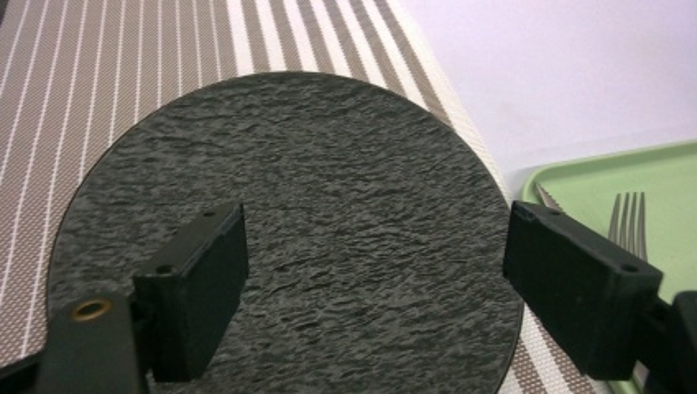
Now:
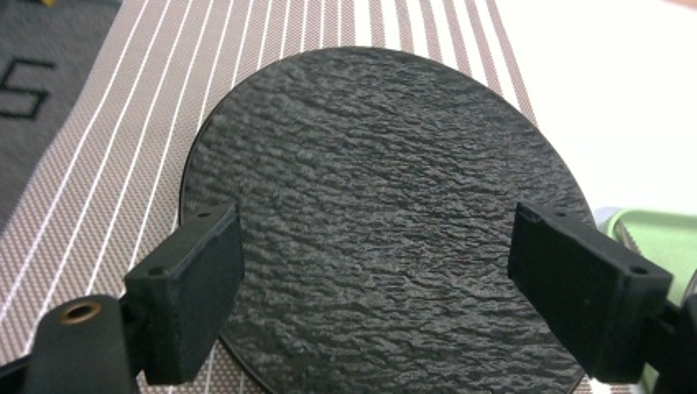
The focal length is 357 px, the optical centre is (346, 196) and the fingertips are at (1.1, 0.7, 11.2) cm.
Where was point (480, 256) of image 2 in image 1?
[395, 263]
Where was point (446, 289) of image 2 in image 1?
[362, 310]
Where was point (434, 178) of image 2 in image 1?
[335, 193]
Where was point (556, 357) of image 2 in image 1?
[482, 350]
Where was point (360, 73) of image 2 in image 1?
[237, 105]
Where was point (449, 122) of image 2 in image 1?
[341, 130]
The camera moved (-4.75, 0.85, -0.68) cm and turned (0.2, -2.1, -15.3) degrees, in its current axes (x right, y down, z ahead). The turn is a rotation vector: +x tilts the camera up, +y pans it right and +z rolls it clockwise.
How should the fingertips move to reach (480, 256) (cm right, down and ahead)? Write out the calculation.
In image 1: (395, 263)
Lens distortion: small
Without the rotation = (395, 263) rotated by (-0.2, 2.1, 15.3) degrees = (389, 277)
Shift in x = 389 - 480 = -91 px
Pixels from centre = 389 - 346 = 43 px
Depth = (focal length · move right - pixels from centre · move ahead) / shift = (357 · (-4.75) - 43 · (-0.68)) / (-91) = (-1695.75 - (-29.24)) / (-91) = -1666.51 / (-91) = 18.3 cm
Right of the camera = (x - centre x) · depth / focal length = (480 - 346) · 18.3 / 357 = 6.9 cm
Down from the camera = (y - centre y) · depth / focal length = (256 - 196) · 18.3 / 357 = 3.1 cm
From the fingertips = (right, down, depth) - fingertips = (6.9, 3.1, 18.3) - (1.1, 0.7, 11.2) = (5.8, 2.4, 7.1) cm
If I closed now, would that point be between the fingertips? no
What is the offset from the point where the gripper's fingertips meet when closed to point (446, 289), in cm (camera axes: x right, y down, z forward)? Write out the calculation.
In image 1: (362, 310)
Lens distortion: small
Without the rotation = (362, 310) rotated by (-0.2, 2.1, 15.3) degrees = (344, 313)
Shift in x = 344 - 446 = -102 px
Pixels from centre = 344 - 346 = -2 px
Depth = (focal length · move right - pixels from centre · move ahead) / shift = (357 · (-4.75) - (-2) · (-0.68)) / (-102) = (-1695.75 - 1.36) / (-102) = -1697.11 / (-102) = 16.6 cm
Right of the camera = (x - centre x) · depth / focal length = (446 - 346) · 16.6 / 357 = 4.6 cm
Down from the camera = (y - centre y) · depth / focal length = (289 - 196) · 16.6 / 357 = 4.3 cm
From the fingertips = (right, down, depth) - fingertips = (4.6, 4.3, 16.6) - (1.1, 0.7, 11.2) = (3.5, 3.6, 5.4) cm
If I closed now, would that point be between the fingertips? no
